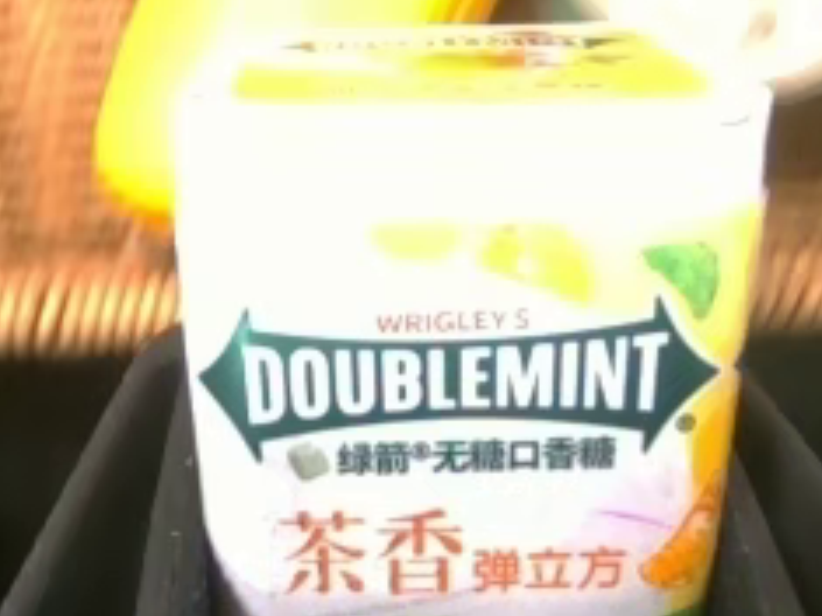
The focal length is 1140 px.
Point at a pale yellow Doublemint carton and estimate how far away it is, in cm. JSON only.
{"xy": [470, 190], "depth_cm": 7.6}
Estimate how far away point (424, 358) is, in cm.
8.1
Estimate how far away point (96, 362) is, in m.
0.23
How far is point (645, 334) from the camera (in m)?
0.08
